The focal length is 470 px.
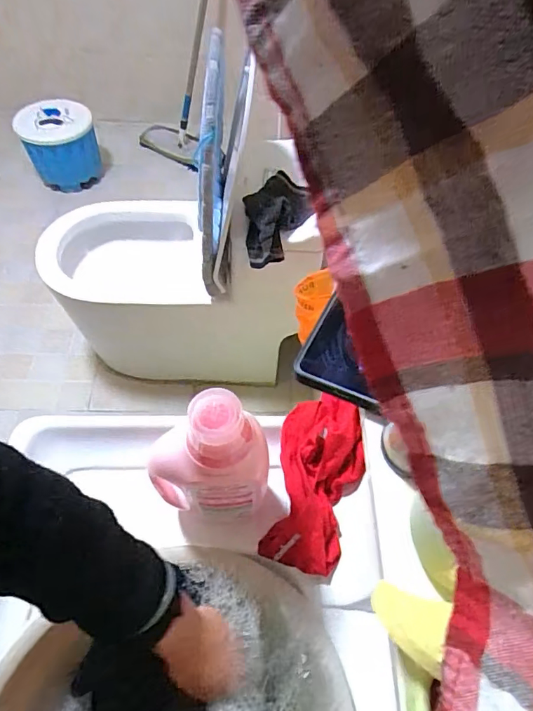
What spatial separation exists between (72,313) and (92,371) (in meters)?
0.306

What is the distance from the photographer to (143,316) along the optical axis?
3.952 feet

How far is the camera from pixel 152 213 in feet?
4.381

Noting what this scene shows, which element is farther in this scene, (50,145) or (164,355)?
(50,145)

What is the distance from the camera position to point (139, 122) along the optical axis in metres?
2.119

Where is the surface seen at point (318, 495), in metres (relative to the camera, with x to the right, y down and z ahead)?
(0.065, 0.171, 0.565)

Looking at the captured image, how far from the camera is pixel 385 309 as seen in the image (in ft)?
0.384

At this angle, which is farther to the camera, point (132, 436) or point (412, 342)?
point (132, 436)

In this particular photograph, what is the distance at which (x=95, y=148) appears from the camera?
1731mm

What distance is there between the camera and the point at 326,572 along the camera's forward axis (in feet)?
1.755

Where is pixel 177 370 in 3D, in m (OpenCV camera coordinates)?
(-0.268, 0.049, 1.441)

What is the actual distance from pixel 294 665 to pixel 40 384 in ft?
4.102

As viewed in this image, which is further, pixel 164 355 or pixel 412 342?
pixel 164 355

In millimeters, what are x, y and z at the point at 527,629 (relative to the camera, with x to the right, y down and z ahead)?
(73, 76, 124)

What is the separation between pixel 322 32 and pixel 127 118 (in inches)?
91.67

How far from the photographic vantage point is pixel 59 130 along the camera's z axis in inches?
67.43

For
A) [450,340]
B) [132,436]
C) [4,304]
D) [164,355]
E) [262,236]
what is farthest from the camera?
[4,304]

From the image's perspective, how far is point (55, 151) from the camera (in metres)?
1.750

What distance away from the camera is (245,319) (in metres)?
1.223

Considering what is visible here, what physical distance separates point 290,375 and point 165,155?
1289 mm

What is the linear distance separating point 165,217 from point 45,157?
30.45 inches

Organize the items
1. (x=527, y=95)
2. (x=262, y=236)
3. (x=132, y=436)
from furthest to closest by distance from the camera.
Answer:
1. (x=262, y=236)
2. (x=132, y=436)
3. (x=527, y=95)

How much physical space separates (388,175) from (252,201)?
3.154 ft
